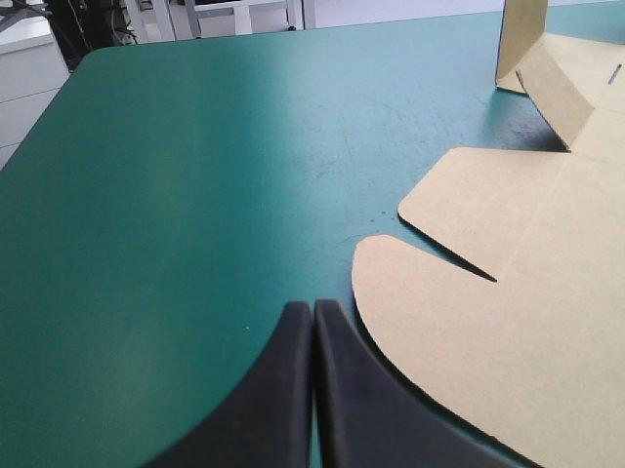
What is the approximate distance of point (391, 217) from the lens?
0.396 metres

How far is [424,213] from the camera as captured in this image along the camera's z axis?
0.398 m

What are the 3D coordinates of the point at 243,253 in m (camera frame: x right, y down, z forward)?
(-0.051, 0.034, 0.379)

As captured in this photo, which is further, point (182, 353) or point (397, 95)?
point (397, 95)

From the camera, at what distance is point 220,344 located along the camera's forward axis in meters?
0.317

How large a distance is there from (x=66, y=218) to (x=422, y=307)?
312 mm

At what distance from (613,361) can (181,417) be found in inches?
10.07

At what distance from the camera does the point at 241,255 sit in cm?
37.6

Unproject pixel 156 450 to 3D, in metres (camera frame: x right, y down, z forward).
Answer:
(-0.084, 0.133, 0.268)

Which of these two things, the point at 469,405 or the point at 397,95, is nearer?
the point at 469,405

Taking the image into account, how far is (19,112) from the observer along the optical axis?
0.850 m

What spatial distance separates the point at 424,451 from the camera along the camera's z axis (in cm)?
6.0

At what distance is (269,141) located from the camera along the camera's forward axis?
1.642ft

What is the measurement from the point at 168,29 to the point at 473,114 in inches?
39.87

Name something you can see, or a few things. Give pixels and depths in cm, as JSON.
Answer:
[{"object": "teal-green tabletop", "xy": [177, 195], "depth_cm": 44.3}]

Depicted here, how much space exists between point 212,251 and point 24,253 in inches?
6.10

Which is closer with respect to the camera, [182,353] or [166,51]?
[182,353]

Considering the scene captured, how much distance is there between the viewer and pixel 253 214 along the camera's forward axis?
41.3cm
